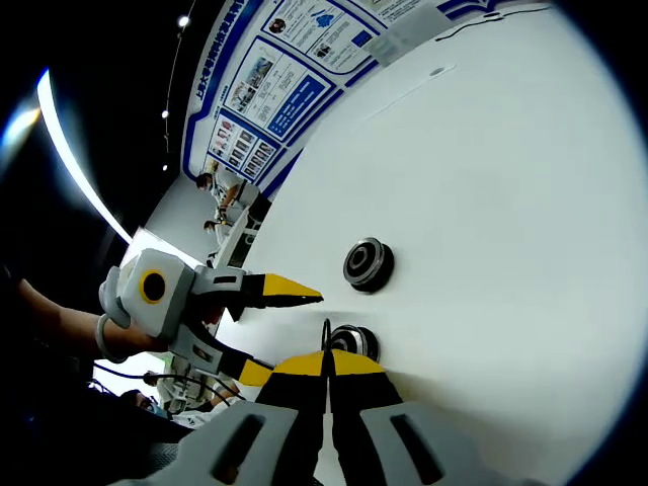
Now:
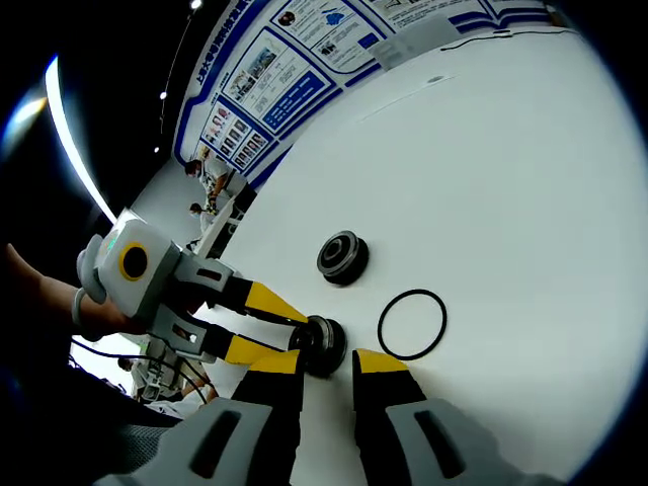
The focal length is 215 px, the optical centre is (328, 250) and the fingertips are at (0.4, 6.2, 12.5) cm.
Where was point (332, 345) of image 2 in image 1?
[367, 353]
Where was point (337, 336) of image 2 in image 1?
[370, 344]
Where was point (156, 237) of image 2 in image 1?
[171, 262]
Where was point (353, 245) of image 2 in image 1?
[379, 252]
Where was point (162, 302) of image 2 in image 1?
[182, 322]
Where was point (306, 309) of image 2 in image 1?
[336, 319]
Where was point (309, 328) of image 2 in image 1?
[341, 337]
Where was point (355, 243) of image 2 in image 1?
[380, 249]
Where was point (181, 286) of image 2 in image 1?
[199, 298]
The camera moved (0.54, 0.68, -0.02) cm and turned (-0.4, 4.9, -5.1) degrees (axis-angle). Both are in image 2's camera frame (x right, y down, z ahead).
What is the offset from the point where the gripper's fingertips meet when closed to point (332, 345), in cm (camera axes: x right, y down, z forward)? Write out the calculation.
In image 1: (367, 353)
Lens distortion: small
Without the rotation = (367, 353) rotated by (0.4, -4.9, 5.1) degrees = (339, 352)
Disparity in x = 339 - 332 = 7 px, too small to triangulate
Estimated depth ≈ 12.7 cm
Right of the camera ≈ 0.3 cm
Down from the camera ≈ 6.1 cm
Offset = (right, down, depth) - fingertips = (0.3, 6.1, 12.7) - (0.4, 6.2, 12.5) = (-0.1, -0.1, 0.2) cm
Between the fingers? yes
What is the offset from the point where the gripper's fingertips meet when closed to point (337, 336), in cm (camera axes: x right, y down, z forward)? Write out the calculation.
In image 1: (370, 344)
Lens distortion: small
Without the rotation = (370, 344) rotated by (0.4, -4.9, 5.1) degrees = (343, 344)
Disparity in y = 344 - 336 = 8 px, too small to triangulate
Estimated depth ≈ 13.3 cm
Right of the camera ≈ 0.6 cm
Down from the camera ≈ 5.7 cm
Offset = (right, down, depth) - fingertips = (0.6, 5.7, 13.3) - (0.4, 6.2, 12.5) = (0.2, -0.5, 0.8) cm
Between the fingers? maybe
